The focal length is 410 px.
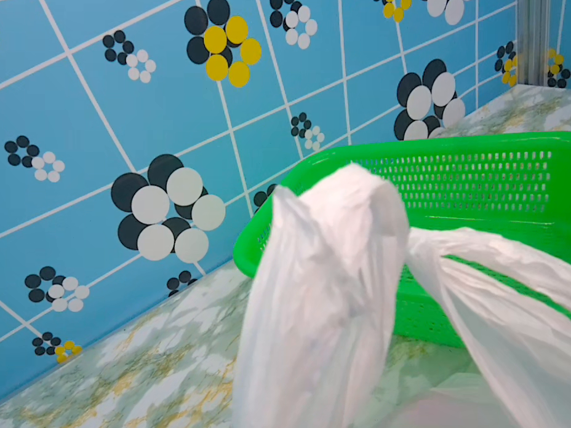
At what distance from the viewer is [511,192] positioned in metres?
0.525

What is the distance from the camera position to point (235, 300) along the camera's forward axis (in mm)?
565

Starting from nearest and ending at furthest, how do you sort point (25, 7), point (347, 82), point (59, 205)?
1. point (25, 7)
2. point (59, 205)
3. point (347, 82)

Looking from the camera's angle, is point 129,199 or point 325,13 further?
point 325,13

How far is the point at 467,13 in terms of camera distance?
2.510ft

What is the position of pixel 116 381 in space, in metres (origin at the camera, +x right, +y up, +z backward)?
(-0.217, -0.200, -0.499)

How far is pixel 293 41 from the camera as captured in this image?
0.627 m

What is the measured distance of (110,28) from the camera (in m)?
0.503

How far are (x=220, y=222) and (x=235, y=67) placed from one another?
0.713 feet

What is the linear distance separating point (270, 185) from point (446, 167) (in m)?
0.262

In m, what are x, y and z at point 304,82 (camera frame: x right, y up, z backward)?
(0.025, 0.189, -0.655)

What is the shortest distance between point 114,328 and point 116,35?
39.3 cm

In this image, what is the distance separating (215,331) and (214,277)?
0.110 meters

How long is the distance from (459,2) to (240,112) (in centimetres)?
42.4

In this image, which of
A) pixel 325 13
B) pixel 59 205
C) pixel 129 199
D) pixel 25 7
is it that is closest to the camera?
pixel 25 7

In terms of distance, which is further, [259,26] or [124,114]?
[259,26]

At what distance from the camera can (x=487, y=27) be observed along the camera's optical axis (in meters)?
0.795

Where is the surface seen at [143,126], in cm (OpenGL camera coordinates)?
(-19.7, 11.2, -55.6)

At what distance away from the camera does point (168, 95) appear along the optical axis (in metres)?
0.560

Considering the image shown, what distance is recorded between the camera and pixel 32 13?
1.503ft

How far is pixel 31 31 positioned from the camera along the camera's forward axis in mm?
462

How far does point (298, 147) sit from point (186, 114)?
19.3 centimetres
